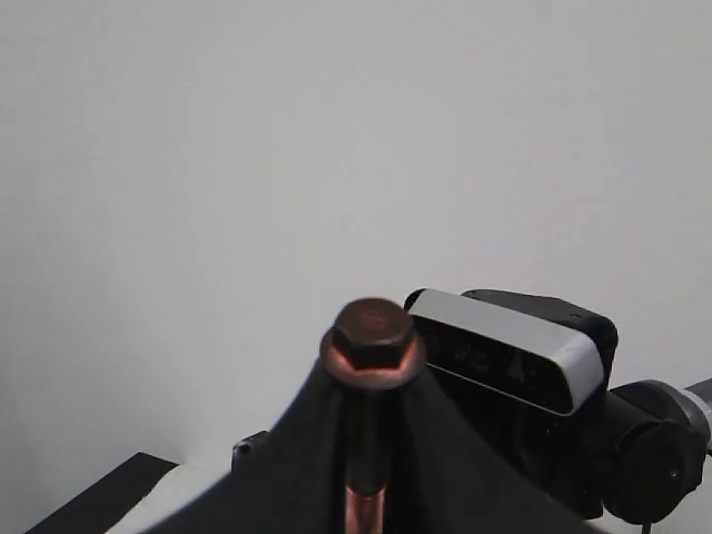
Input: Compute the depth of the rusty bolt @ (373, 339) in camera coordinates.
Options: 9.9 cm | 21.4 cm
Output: 9.9 cm
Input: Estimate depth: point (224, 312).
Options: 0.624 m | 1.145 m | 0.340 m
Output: 0.624 m
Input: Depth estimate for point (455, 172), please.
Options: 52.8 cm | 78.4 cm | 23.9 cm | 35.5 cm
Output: 52.8 cm
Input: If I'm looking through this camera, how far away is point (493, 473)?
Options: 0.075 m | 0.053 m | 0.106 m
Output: 0.075 m
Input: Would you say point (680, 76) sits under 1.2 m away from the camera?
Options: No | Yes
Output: Yes
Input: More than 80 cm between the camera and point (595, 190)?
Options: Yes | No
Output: No
